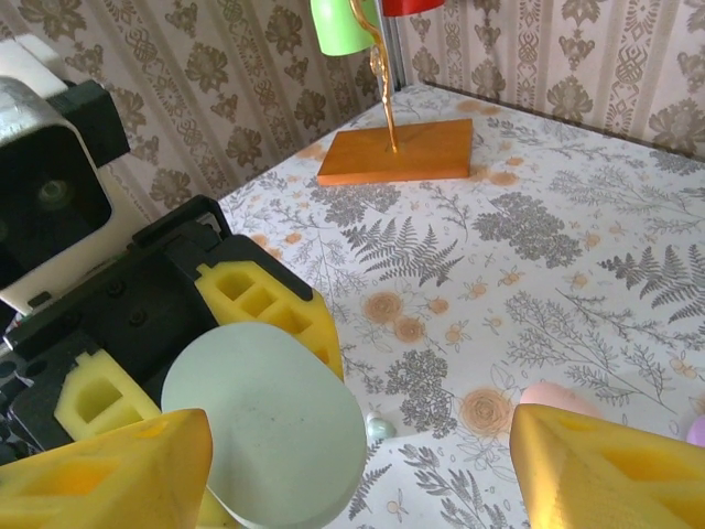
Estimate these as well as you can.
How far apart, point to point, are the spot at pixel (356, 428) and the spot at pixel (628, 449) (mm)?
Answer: 55
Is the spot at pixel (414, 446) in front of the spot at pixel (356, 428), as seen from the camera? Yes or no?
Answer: no
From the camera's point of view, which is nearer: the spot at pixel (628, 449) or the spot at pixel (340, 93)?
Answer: spot at pixel (628, 449)
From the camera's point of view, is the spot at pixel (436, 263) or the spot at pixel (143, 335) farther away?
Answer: spot at pixel (436, 263)
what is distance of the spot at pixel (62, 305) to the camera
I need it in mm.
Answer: 152
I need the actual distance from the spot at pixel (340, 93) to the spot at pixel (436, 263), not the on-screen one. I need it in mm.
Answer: 477
